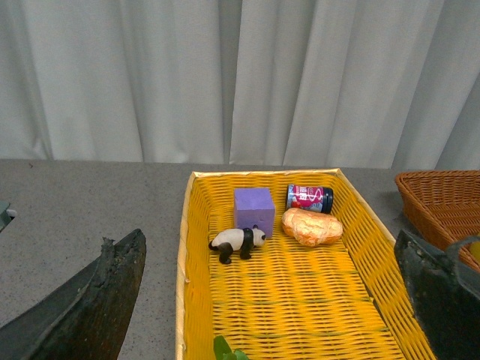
### Looking at this photo, what's the depth of the yellow woven tray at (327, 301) (centimetres)? Use a full sentence.
In this image, the depth of the yellow woven tray is roughly 39.3 centimetres.

### I'm trying to aim at the yellow woven tray — tell me the sideways and up/down shift. In centimetres, please. Use a full sentence.
The end effector points straight at the yellow woven tray after shifting 10.6 centimetres right and 26.4 centimetres down.

